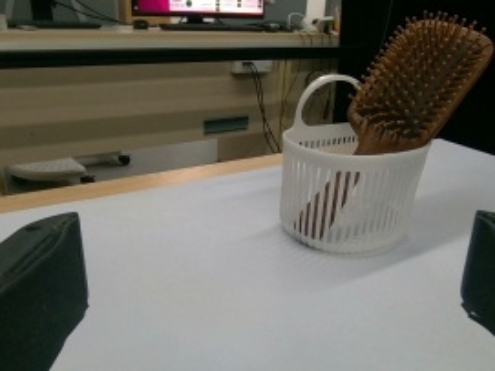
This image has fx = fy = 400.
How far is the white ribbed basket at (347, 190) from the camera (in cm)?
34.8
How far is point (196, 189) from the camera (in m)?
0.48
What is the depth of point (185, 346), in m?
0.25
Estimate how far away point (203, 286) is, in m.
0.30
